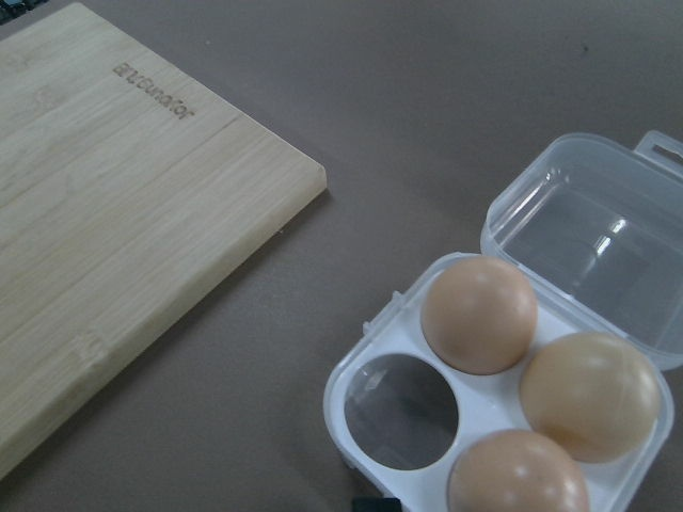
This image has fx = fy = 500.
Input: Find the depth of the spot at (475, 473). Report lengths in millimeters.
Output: ~160 millimeters
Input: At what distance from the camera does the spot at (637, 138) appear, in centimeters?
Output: ~29.6 centimeters
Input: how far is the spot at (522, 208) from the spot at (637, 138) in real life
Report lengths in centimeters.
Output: ~9.5 centimeters
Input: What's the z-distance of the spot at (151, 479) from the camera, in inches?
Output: ~7.9 inches
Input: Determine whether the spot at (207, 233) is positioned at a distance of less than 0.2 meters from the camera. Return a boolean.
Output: false
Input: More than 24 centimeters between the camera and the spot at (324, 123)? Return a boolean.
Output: true
